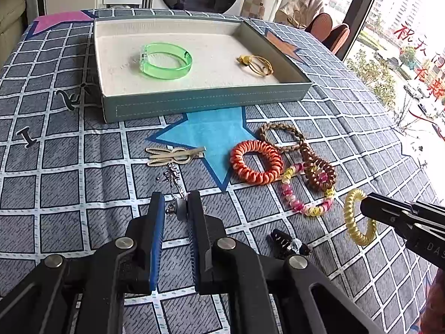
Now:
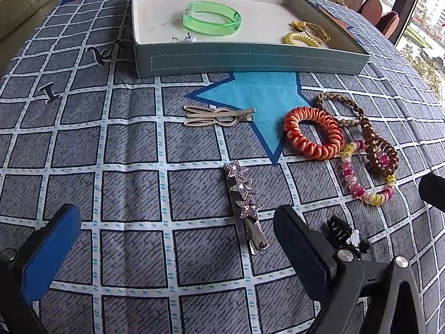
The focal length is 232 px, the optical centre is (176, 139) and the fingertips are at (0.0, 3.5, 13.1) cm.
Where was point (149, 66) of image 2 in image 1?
[114, 114]
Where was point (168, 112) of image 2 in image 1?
[134, 154]
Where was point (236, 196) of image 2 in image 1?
[193, 221]
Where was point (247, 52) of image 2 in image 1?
[198, 96]
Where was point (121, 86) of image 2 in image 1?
[91, 132]
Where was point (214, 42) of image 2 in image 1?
[168, 91]
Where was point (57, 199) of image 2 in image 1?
[50, 234]
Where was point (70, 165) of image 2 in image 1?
[57, 205]
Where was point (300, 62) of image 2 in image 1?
[245, 98]
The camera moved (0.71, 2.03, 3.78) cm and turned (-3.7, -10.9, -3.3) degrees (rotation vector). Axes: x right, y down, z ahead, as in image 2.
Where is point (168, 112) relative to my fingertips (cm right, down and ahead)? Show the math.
Same point in image 1: (134, 154)
Lens distortion: small
Corrected for the turn = (134, 154) rotated by (3.7, 10.9, 3.3) degrees = (178, 138)
Shift in y = 138 - 112 = 26 px
Pixels from centre = 138 - 139 = -1 px
Depth = (focal length * move down - pixels from centre * move ahead) / shift = (232 * 2.03 - (-1) * 3.78) / 26 = (470.96 - (-3.78)) / 26 = 474.74 / 26 = 18.3 cm
Right of the camera = (x - centre x) * depth / focal length = (168 - 176) * 18.3 / 232 = -0.6 cm
Down from the camera = (y - centre y) * depth / focal length = (112 - 139) * 18.3 / 232 = -2.1 cm
Offset = (right, down, depth) - fingertips = (-0.6, -2.1, 18.3) - (0.0, 3.5, 13.1) = (-0.6, -5.6, 5.2) cm
Is that point where the fingertips would close? no
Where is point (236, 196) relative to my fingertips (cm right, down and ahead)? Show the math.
Same point in image 1: (193, 221)
Lens distortion: too large to triangulate
Estimated depth: about 13.7 cm
Right of the camera: about 3.7 cm
Down from the camera: about 3.5 cm
Offset = (right, down, depth) - fingertips = (3.7, 3.5, 13.7) - (0.0, 3.5, 13.1) = (3.7, 0.0, 0.6) cm
Is that point where the fingertips would close? maybe
